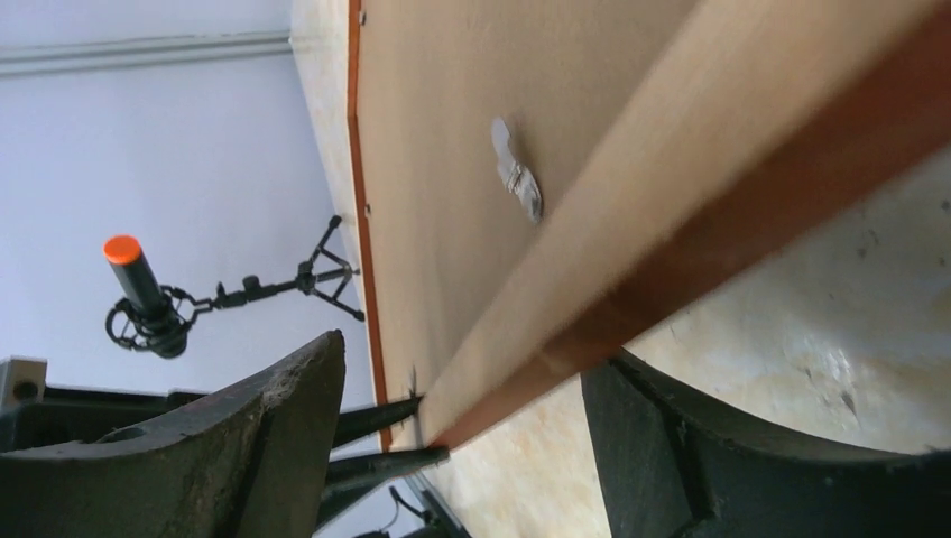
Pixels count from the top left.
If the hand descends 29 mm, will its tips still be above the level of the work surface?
Yes.
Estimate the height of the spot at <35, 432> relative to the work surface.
184 mm.
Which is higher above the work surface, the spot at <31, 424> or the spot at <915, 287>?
The spot at <31, 424>.
